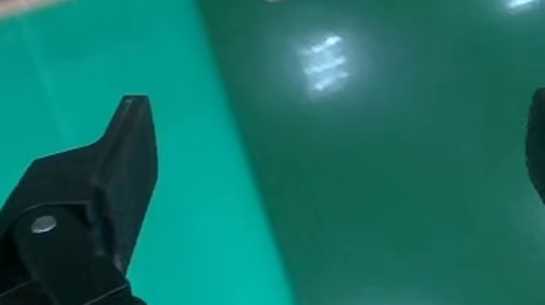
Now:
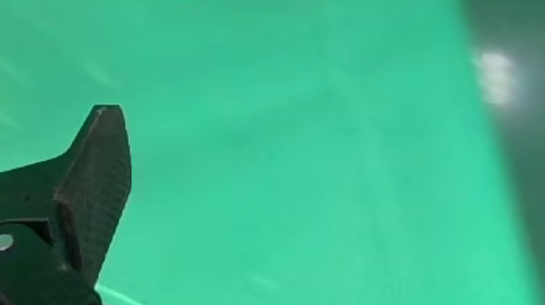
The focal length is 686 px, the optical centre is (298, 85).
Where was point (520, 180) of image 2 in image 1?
[287, 247]
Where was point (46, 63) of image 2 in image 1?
out of view
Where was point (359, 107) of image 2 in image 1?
hidden
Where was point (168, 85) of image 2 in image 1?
out of view
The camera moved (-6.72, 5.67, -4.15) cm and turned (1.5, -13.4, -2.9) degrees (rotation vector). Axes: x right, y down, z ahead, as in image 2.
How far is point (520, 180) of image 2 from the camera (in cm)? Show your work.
In image 1: (287, 247)
Lens distortion: small
Without the rotation = (287, 247) rotated by (-1.5, 13.4, 2.9) degrees = (441, 273)
Shift in y = 273 - 180 = 93 px
Pixels from centre = 273 - 85 = 188 px
Depth = (focal length * move down - pixels from centre * move ahead) / shift = (686 * 5.67 - 188 * (-4.15)) / 93 = (3889.62 - (-780.2)) / 93 = 4669.82 / 93 = 50.2 cm
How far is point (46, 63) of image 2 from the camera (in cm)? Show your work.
In image 1: out of view, so can't triangulate
Estimated depth ~ 38.3 cm
